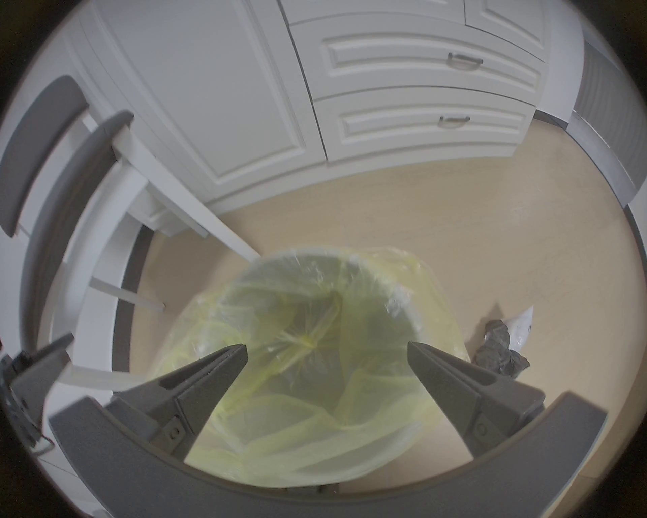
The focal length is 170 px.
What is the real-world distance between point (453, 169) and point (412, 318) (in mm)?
616

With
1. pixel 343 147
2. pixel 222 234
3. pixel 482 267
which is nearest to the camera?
pixel 222 234

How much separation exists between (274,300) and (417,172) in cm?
57.5

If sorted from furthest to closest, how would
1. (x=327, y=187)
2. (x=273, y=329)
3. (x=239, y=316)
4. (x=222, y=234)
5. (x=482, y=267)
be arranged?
1. (x=327, y=187)
2. (x=482, y=267)
3. (x=222, y=234)
4. (x=273, y=329)
5. (x=239, y=316)

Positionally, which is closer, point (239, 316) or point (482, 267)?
point (239, 316)

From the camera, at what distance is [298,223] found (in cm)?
51.1

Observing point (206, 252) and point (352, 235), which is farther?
point (206, 252)

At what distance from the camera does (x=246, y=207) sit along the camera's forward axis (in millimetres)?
600

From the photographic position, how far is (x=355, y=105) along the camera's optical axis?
1.099ft

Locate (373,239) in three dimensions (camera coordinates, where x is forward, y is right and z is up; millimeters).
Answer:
(434, 127, 52)

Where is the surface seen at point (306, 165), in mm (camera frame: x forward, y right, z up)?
(485, -52, 281)

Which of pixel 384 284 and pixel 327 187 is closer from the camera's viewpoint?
pixel 384 284

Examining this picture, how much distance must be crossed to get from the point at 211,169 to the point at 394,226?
54.9 centimetres

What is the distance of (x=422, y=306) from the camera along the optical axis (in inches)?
5.19

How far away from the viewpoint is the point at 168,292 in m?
0.52

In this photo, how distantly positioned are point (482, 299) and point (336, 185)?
0.52 m

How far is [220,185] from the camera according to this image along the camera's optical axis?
487mm

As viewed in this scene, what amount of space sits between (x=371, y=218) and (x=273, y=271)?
1.142 feet

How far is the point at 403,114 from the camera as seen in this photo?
0.35 m

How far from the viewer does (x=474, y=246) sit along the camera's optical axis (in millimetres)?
359

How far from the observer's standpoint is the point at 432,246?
389 mm

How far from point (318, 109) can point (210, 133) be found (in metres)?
0.28

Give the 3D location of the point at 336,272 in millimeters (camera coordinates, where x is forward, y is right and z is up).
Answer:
(184, 14, -13)
